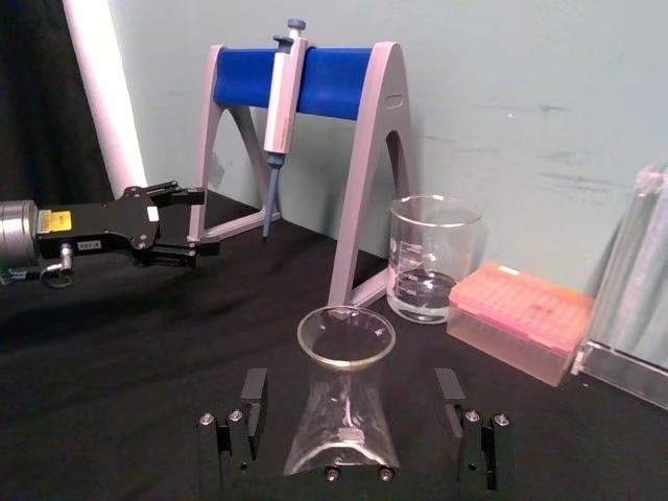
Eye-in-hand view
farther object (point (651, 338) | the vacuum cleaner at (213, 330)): No vacuum cleaner visible
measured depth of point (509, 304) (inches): 15.0
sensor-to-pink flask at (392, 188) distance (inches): Not in this picture
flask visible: YES
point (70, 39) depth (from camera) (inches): 34.2
